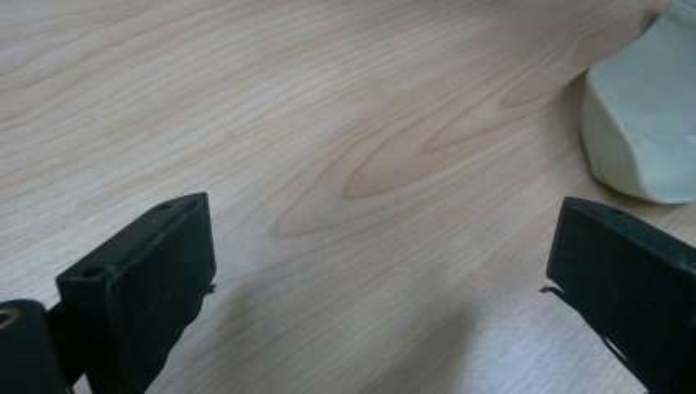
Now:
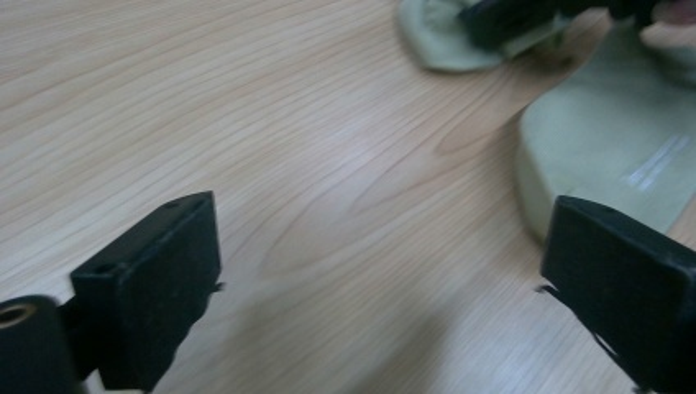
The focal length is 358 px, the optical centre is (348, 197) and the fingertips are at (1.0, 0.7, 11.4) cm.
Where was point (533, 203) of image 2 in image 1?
[599, 153]
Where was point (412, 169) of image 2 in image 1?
[480, 118]
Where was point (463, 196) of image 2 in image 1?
[529, 143]
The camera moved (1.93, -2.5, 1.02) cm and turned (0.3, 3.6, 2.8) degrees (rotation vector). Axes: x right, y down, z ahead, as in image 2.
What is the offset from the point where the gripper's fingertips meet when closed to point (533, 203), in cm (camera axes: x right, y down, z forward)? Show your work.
Match in image 1: (599, 153)
Lens distortion: small
Without the rotation = (599, 153) rotated by (-0.3, -3.6, -2.8) degrees = (564, 145)
Shift in y = 145 - 203 = -58 px
Pixels from centre = 145 - 197 = -52 px
Depth = (focal length × move down - pixels from centre × move ahead) / shift = (358 × (-2.5) - (-52) × 1.02) / (-58) = (-895 - (-53.04)) / (-58) = -841.96 / (-58) = 14.5 cm
Right of the camera = (x - centre x) × depth / focal length = (533 - 348) × 14.5 / 358 = 7.5 cm
Down from the camera = (y - centre y) × depth / focal length = (203 - 197) × 14.5 / 358 = 0.2 cm
Offset = (right, down, depth) - fingertips = (7.5, 0.2, 14.5) - (1.0, 0.7, 11.4) = (6.5, -0.5, 3.1) cm
Between the fingers? no
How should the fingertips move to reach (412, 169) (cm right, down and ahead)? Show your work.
Match in image 1: (480, 118)
Lens distortion: small
Without the rotation = (480, 118) rotated by (-0.3, -3.6, -2.8) degrees = (451, 116)
Shift in y = 116 - 169 = -53 px
Pixels from centre = 116 - 197 = -81 px
Depth = (focal length × move down - pixels from centre × move ahead) / shift = (358 × (-2.5) - (-81) × 1.02) / (-53) = (-895 - (-82.62)) / (-53) = -812.38 / (-53) = 15.3 cm
Right of the camera = (x - centre x) × depth / focal length = (412 - 348) × 15.3 / 358 = 2.7 cm
Down from the camera = (y - centre y) × depth / focal length = (169 - 197) × 15.3 / 358 = -1.2 cm
Offset = (right, down, depth) - fingertips = (2.7, -1.2, 15.3) - (1.0, 0.7, 11.4) = (1.7, -1.9, 3.9) cm
Between the fingers? no
